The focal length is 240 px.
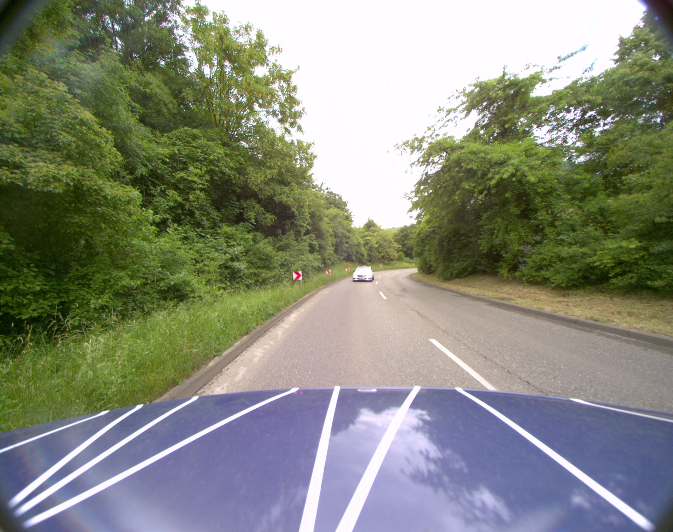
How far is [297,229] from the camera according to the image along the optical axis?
57.0 feet

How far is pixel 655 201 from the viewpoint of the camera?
5217mm

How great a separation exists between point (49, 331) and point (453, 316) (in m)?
9.27

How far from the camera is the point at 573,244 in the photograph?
8.43 meters

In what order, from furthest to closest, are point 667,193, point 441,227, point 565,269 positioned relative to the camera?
point 441,227
point 565,269
point 667,193

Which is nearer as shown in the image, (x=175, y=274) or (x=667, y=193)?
(x=667, y=193)

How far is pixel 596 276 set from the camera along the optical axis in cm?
713

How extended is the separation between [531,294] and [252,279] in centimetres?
1181

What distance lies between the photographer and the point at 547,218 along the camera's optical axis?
942cm

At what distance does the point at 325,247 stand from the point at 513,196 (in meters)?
18.4

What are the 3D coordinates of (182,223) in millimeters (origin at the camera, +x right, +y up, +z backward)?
(-5656, 1629, -8616)

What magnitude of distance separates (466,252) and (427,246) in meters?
8.06

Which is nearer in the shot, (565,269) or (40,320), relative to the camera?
(40,320)

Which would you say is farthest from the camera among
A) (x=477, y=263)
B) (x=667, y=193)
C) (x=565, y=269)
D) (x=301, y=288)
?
(x=477, y=263)

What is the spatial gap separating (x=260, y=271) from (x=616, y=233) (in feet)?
45.8

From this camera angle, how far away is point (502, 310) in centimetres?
799

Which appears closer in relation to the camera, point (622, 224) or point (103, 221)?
point (103, 221)

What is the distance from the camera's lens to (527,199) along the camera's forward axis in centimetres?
965

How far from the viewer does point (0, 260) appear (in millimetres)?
2745

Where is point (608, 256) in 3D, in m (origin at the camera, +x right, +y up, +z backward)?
(7.53, 0.33, -6.57)

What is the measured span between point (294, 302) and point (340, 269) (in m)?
24.5

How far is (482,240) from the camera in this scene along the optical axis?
38.0 ft

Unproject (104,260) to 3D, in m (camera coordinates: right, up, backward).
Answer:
(-4.30, 0.14, -4.35)
